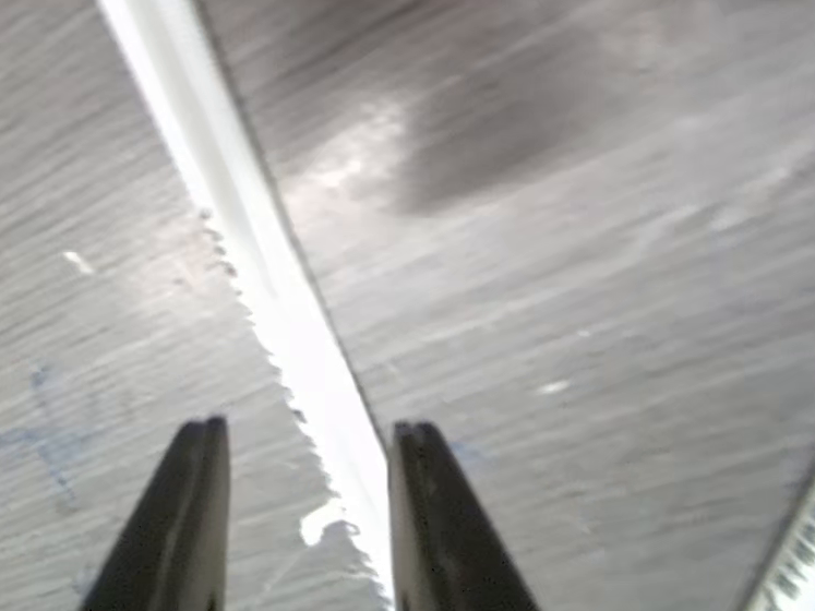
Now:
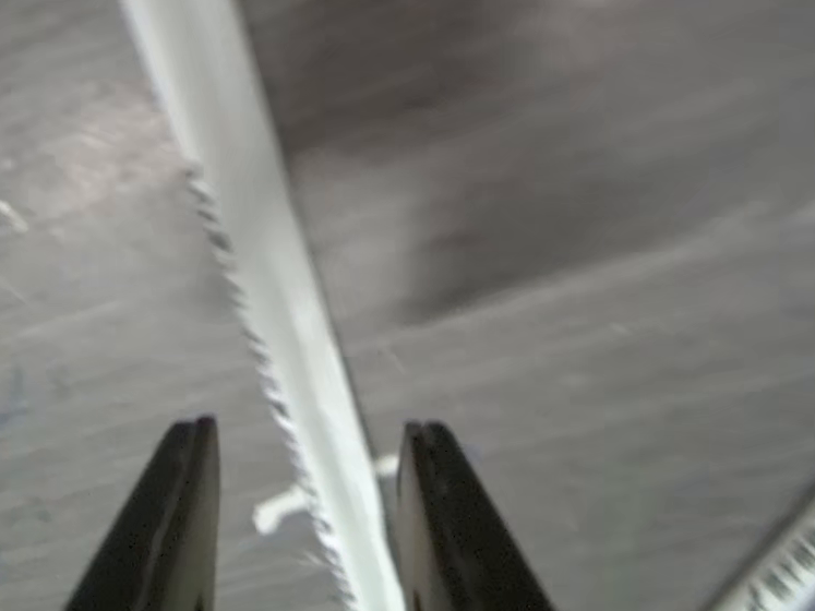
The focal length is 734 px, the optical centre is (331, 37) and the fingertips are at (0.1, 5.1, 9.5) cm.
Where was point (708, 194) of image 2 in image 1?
[631, 208]
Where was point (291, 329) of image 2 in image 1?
[304, 348]
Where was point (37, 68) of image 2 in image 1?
[88, 143]
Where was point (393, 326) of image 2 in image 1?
[390, 341]
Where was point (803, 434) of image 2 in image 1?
[778, 430]
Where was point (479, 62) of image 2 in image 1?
[421, 110]
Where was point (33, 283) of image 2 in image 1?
[99, 318]
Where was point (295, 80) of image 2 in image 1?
[279, 137]
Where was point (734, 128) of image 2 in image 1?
[640, 149]
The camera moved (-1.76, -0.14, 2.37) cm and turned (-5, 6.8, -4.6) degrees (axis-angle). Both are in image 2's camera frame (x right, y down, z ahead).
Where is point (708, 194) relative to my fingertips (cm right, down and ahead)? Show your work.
In image 1: (631, 208)
Lens distortion: small
Corrected for the turn = (631, 208) rotated by (5, -6.8, 4.6) degrees = (518, 155)
Parallax in x = 518 - 708 = -190 px
Pixels from centre = 518 - 331 = 187 px
Depth = (focal length · move right - pixels from centre · move ahead) / parallax = (734 · (-1.76) - 187 · 2.37) / (-190) = (-1291.84 - 443.19) / (-190) = -1735.03 / (-190) = 9.1 cm
Right of the camera = (x - centre x) · depth / focal length = (708 - 331) · 9.1 / 734 = 4.7 cm
Down from the camera = (y - centre y) · depth / focal length = (194 - 37) · 9.1 / 734 = 1.9 cm
From the fingertips = (right, down, depth) - fingertips = (4.7, 1.9, 9.1) - (0.1, 5.1, 9.5) = (4.6, -3.2, -0.4) cm
Between the fingers? no
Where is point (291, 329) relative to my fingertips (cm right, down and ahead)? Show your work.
In image 1: (304, 348)
Lens distortion: small
Corrected for the turn = (304, 348) rotated by (5, -6.8, 4.6) degrees = (196, 272)
Parallax in x = 196 - 291 = -95 px
Pixels from centre = 196 - 331 = -135 px
Depth = (focal length · move right - pixels from centre · move ahead) / parallax = (734 · (-1.76) - (-135) · 2.37) / (-95) = (-1291.84 - (-319.95)) / (-95) = -971.89 / (-95) = 10.2 cm
Right of the camera ≈ -0.6 cm
Down from the camera ≈ 3.8 cm
From the fingertips = (right, down, depth) - fingertips = (-0.6, 3.8, 10.2) - (0.1, 5.1, 9.5) = (-0.7, -1.3, 0.7) cm
Between the fingers? maybe
